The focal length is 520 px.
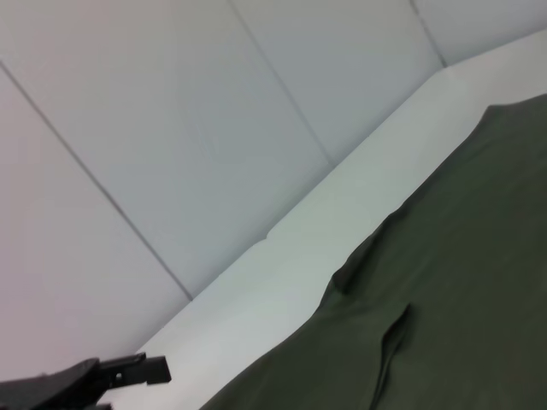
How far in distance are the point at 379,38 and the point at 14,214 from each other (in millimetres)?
766

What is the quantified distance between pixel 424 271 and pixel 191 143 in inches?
19.97

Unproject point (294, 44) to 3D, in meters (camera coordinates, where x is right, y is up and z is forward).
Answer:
(0.031, 0.307, 0.982)

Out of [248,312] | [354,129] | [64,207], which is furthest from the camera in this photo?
[354,129]

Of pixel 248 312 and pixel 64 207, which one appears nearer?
pixel 248 312

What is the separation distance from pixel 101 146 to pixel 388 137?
50.3 cm

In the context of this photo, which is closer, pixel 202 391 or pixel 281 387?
pixel 281 387

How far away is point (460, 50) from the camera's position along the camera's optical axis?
3.605ft

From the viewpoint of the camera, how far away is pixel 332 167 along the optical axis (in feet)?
3.347

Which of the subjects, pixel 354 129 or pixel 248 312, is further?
pixel 354 129

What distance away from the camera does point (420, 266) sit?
1.661ft

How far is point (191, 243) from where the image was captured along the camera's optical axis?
2.873 feet

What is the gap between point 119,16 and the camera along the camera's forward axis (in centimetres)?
82.4

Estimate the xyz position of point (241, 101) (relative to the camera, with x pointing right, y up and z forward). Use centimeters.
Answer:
(-6.6, 19.0, 92.5)

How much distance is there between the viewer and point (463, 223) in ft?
1.734

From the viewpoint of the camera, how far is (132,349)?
817 mm

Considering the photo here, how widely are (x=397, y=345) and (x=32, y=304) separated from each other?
562 mm

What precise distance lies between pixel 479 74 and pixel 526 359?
2.392 ft

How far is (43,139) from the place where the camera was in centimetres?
76.7

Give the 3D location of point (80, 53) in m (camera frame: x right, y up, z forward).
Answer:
(-0.300, 0.234, 0.795)

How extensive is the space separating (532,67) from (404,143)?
0.724 ft

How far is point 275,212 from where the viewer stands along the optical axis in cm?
95.5

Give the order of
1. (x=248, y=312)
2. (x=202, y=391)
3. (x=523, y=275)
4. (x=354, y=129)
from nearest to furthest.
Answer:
(x=523, y=275) → (x=202, y=391) → (x=248, y=312) → (x=354, y=129)
